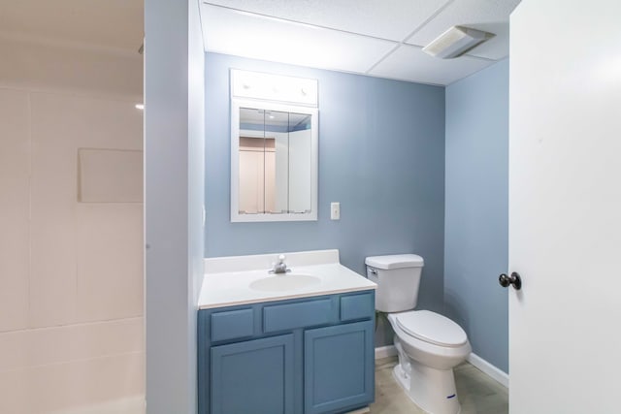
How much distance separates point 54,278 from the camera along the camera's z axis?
1.46m

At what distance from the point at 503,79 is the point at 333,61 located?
116cm

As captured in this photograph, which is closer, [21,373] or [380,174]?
[21,373]

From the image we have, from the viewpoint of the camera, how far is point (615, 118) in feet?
2.54

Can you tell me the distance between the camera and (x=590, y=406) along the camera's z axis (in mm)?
850

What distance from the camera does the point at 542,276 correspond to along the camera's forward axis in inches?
39.5

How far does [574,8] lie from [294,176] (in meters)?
1.51

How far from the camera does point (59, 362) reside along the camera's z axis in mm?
1468

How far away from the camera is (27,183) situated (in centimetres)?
140

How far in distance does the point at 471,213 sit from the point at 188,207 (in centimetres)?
202

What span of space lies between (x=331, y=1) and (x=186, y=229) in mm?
1229

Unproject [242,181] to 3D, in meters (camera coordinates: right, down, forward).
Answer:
(-0.46, -0.17, 1.86)

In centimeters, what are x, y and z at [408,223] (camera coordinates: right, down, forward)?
(79, 13, 226)

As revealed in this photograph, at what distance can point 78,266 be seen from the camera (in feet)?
4.90

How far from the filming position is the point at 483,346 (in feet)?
6.73

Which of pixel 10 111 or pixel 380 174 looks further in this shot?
pixel 380 174

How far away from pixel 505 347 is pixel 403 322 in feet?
2.51

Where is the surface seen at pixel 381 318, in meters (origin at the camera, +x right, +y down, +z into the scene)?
(0.57, 0.89, 2.21)

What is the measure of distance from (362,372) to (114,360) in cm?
139

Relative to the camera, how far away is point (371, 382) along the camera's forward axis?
160 cm

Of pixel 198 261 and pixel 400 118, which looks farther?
pixel 400 118
